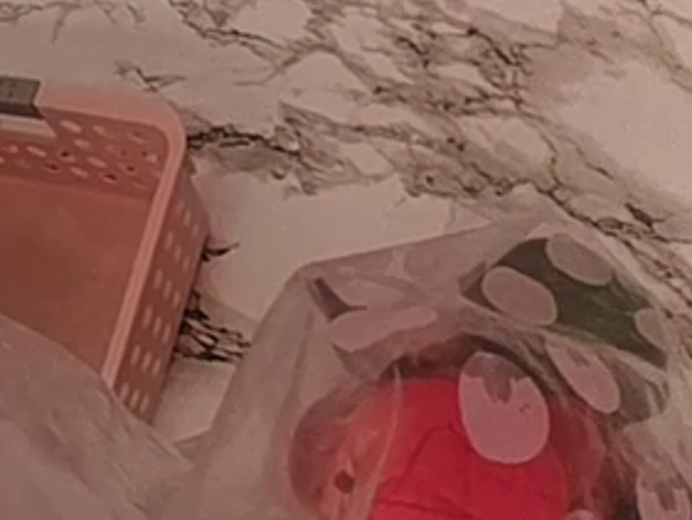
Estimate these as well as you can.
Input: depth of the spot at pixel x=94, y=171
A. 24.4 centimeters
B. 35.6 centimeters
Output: B.
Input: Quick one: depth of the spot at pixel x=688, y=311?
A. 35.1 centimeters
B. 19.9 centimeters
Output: A.
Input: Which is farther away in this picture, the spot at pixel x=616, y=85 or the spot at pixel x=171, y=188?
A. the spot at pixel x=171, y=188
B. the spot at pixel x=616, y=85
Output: B.
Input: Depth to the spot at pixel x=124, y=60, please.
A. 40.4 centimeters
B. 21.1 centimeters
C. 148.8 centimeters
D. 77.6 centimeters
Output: A.
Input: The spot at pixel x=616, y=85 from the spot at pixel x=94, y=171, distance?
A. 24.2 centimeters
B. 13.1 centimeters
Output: A.
